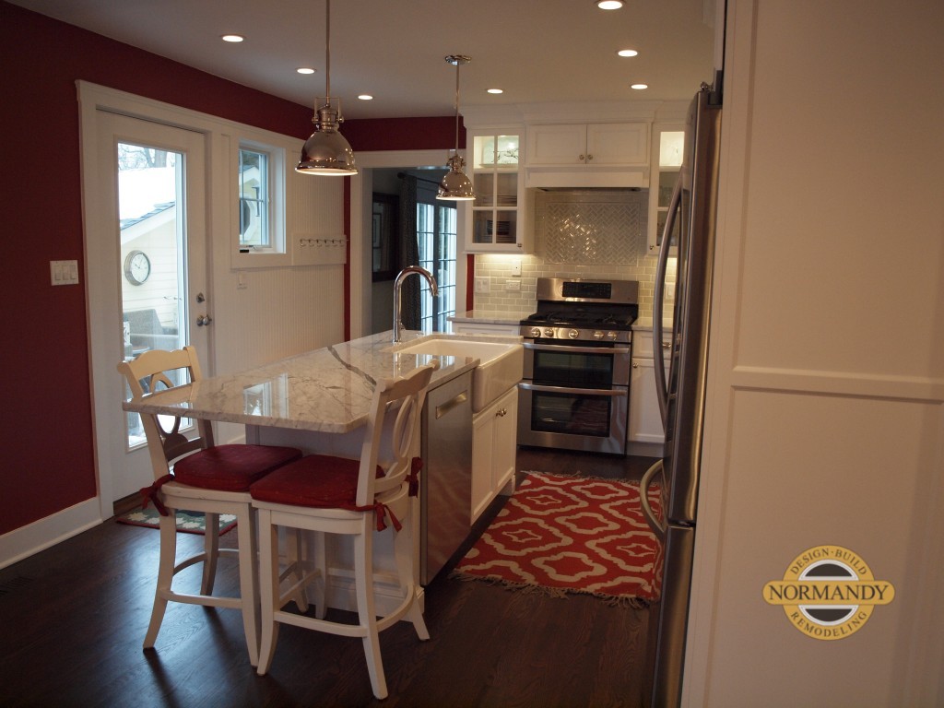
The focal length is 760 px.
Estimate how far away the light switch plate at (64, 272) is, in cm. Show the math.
Edge pixels: (50, 272), (79, 272)
True size ≈ 13.3 cm
Size in the image = 79 - 50 = 29 px
Distance = focal length * true size / size in the image = 760 * 13.3 / 29 = 348.6 cm
